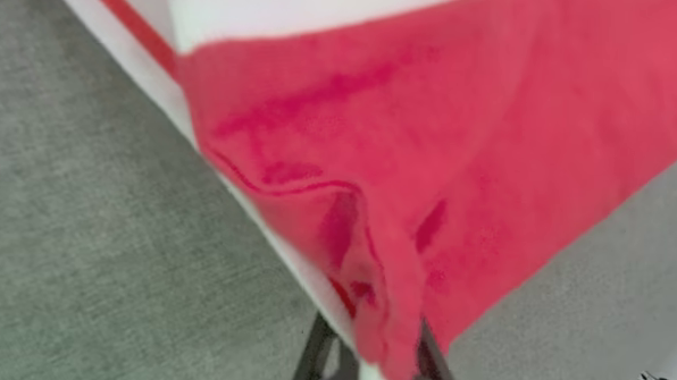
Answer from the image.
[request] depth of pixel (217, 210)
[reply] Approximately 134 millimetres
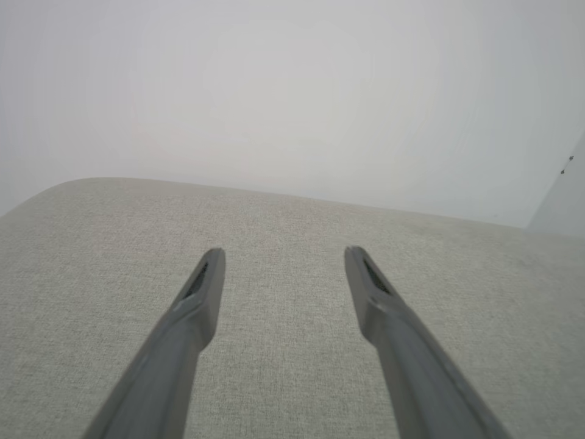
[request] depth of pixel (479, 62)
[reply] Approximately 591 millimetres
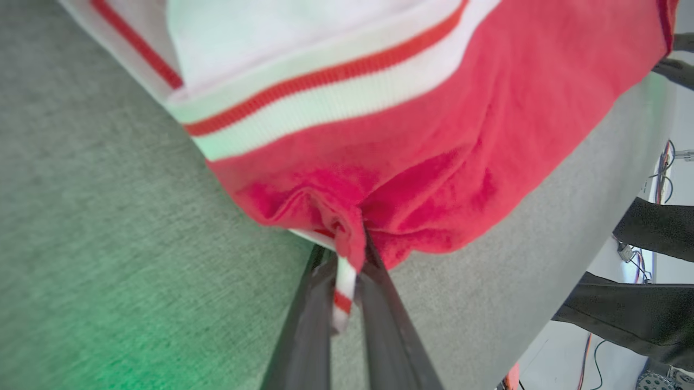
[request] depth of pixel (186, 279)
[reply] Approximately 83 millimetres
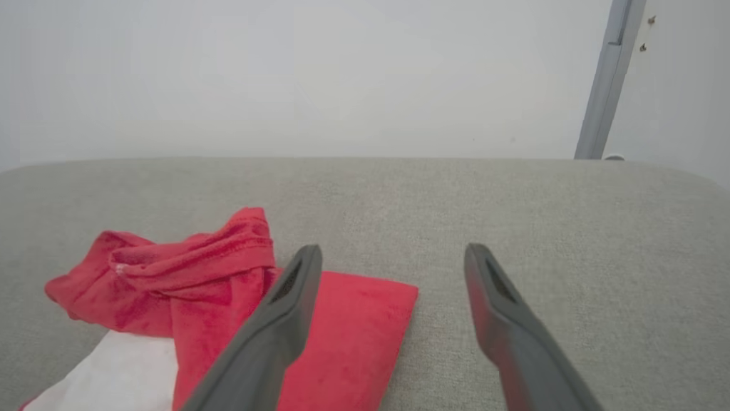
[request] depth of pixel (276, 306)
[reply] Approximately 85 millimetres
